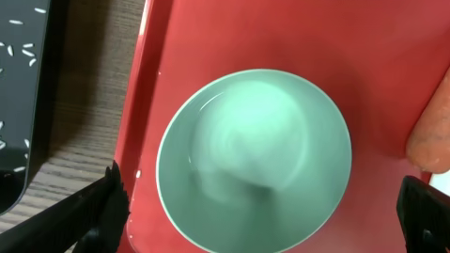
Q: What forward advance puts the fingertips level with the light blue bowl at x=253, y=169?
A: approx. 10.8 cm
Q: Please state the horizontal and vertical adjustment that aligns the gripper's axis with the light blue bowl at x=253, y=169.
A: left by 0.6 cm; down by 8.7 cm
